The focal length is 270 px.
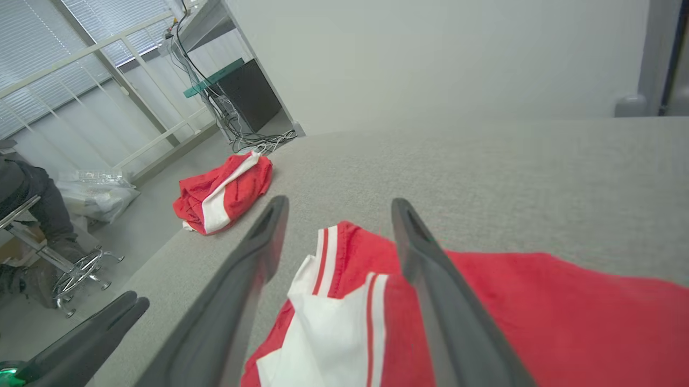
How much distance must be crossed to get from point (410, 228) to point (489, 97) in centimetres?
58.0

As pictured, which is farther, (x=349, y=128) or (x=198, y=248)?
(x=349, y=128)

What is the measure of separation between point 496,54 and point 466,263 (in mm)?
511

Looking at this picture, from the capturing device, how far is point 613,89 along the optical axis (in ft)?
1.372

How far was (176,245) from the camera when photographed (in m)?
0.398

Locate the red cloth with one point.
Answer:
[538,312]

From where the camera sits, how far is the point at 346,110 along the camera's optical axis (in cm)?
84.9

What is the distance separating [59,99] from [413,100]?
8.312 ft

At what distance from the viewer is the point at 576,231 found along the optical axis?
0.540ft

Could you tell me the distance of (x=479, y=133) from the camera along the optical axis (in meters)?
0.306

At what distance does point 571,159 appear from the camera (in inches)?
8.45

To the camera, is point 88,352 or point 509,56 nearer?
point 88,352

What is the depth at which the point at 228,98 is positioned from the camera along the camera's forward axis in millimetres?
1726

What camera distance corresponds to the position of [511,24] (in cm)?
44.9

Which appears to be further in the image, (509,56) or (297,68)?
(297,68)

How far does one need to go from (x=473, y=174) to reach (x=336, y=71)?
2.085 ft

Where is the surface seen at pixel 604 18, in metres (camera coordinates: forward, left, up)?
(0.372, -0.396, 0.260)

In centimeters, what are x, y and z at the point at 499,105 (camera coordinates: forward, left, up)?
(54.8, -33.0, 17.9)
